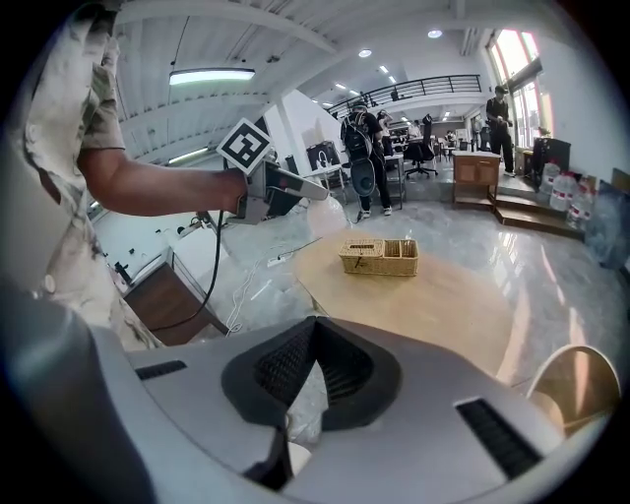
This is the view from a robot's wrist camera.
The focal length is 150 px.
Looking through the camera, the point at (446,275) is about 46.6 centimetres away.
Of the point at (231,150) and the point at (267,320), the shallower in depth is the point at (231,150).
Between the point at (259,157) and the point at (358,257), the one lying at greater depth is the point at (358,257).
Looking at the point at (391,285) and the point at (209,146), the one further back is the point at (209,146).
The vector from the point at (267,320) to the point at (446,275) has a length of 121.7 centimetres.
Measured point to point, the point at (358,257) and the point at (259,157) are 49.1 centimetres apart.
